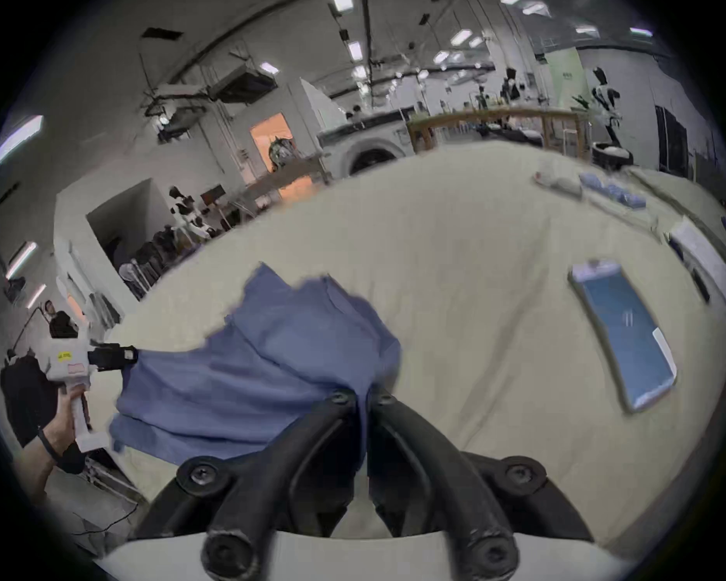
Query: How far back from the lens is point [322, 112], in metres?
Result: 5.195 m
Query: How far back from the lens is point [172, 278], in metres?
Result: 0.818 m
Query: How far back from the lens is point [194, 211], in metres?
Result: 3.086 m
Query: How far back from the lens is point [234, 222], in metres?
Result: 4.960 m
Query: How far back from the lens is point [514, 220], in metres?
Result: 0.258 m
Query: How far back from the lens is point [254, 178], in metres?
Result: 5.486 m
